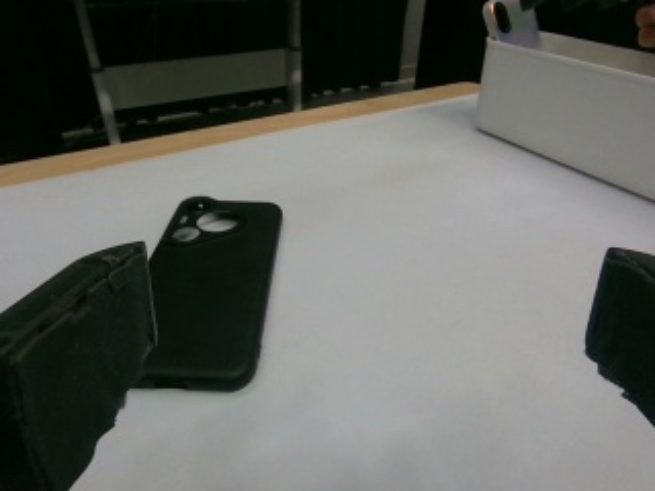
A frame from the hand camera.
Q: Depth estimate for the long white bin at 613,131, please. Roughly is fine.
A: Around 377 mm.
Q: Would you say pixel 44,301 sits under 94 mm away from the camera? Yes or no?
A: Yes.
Q: Guess how far pixel 295,365 is from the lens. Roughly is fine.
A: Around 225 mm.
Q: Based on this photo, what's the distance between the long white bin at 613,131 and pixel 295,365? Roughly is fine.
A: Around 341 mm.
Q: please estimate depth for pixel 322,459
Roughly is fine.
A: Around 185 mm.
